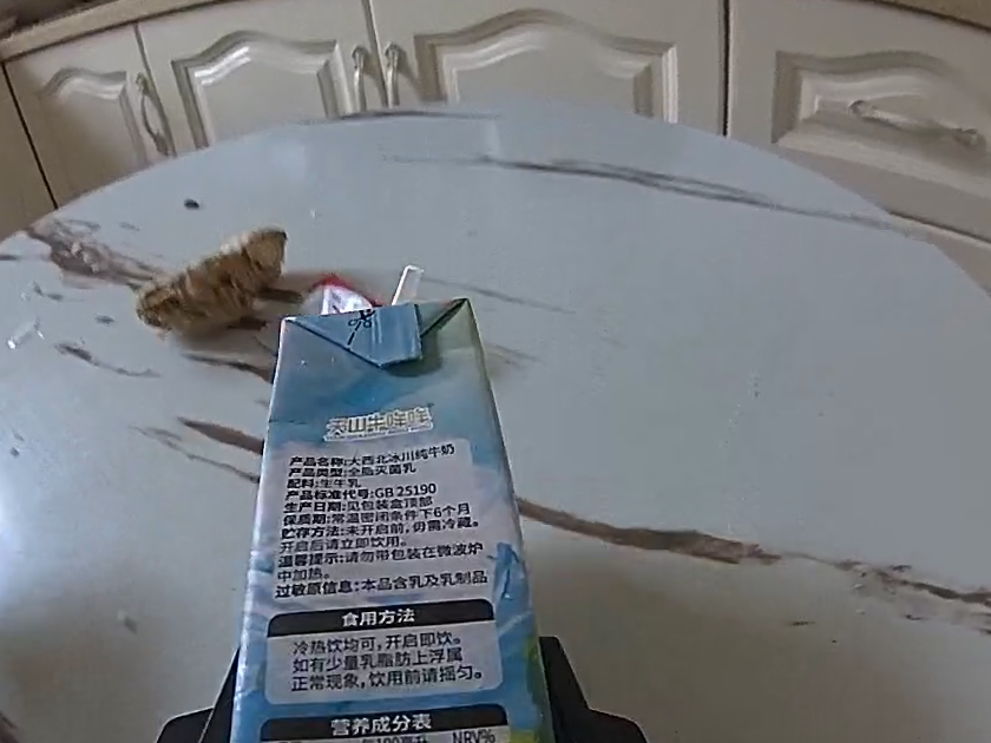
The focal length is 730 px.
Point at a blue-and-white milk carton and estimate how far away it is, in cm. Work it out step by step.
Position in the image: (391, 584)
Edges: (235, 665), (539, 639)
Size in the image = √((539 − 235)² + (665 − 639)²) = 305 px
Real size ≈ 3.7 cm
Distance from the camera = focal length × real size / size in the image = 730 × 3.7 / 305 = 8.9 cm
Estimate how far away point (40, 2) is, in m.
1.403
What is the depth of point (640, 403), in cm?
21.0
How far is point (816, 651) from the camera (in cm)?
14.3
